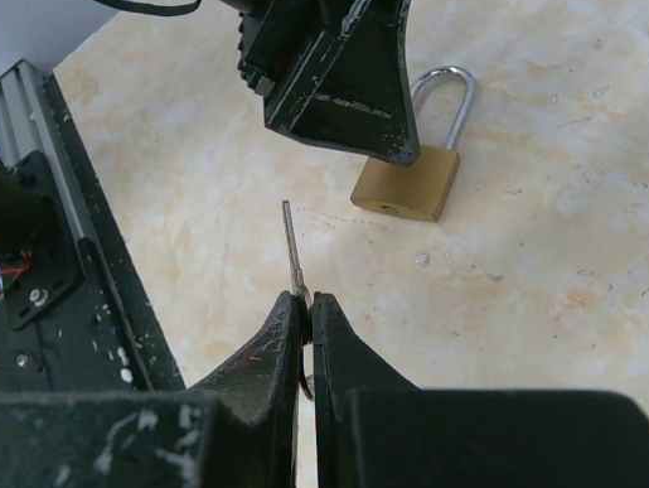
- Give the 3D distance separating point 412,92 and point 447,174. Report lengths in centimeters.
- 9 centimeters.
- Check whether the distance from the camera to point 447,174 exceeds 65 centimeters.
- No.
- Estimate the real-world distance between point 198,180 and point 252,390. Report lengths in centimeters.
- 34 centimeters.
- How long would a straight line from point 374,204 to point 207,23 be, in centimeters?
- 31 centimeters.
- How far back from the lens is point 56,223, in centimeters?
- 43 centimeters.
